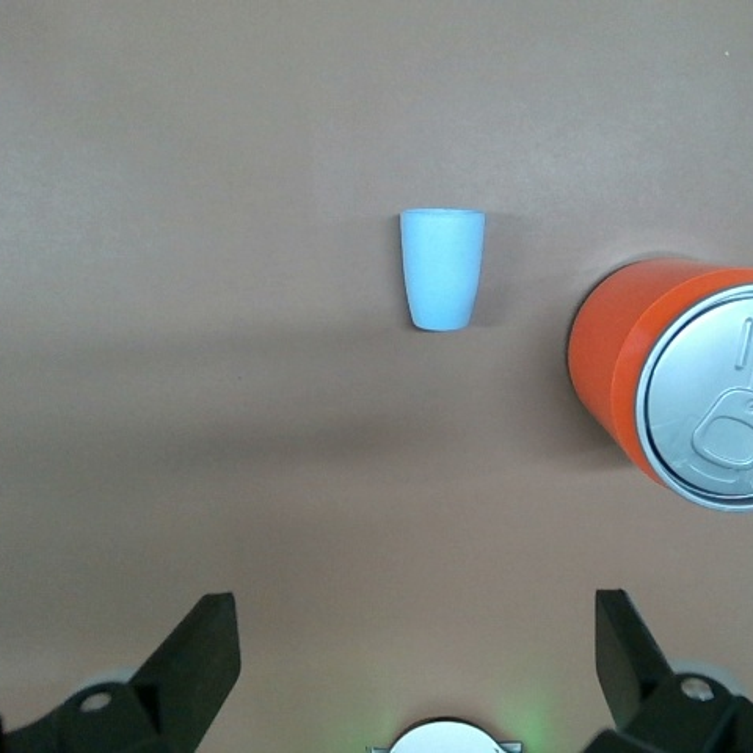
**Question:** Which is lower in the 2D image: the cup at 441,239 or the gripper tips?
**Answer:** The gripper tips.

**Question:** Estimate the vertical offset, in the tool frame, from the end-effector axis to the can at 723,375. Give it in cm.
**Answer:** Up 3.2 cm.

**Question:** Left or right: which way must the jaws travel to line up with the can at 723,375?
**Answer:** Right.

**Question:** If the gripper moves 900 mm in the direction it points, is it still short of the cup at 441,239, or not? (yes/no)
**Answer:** No.

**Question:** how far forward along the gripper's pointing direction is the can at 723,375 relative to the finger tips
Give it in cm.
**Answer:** 25.8 cm.

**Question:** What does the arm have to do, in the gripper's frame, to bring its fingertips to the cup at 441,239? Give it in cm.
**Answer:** Right 0.1 cm; up 13.7 cm; forward 37.9 cm.

